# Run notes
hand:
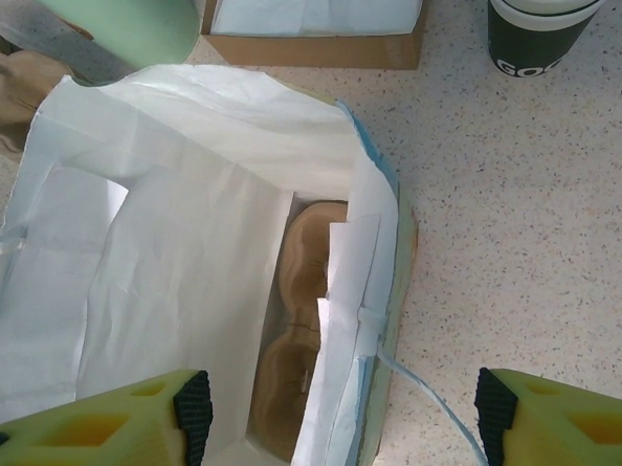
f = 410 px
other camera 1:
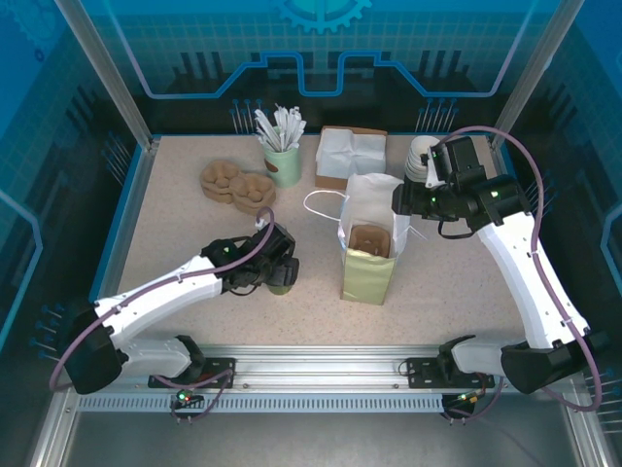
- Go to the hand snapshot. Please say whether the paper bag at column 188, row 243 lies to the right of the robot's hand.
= no
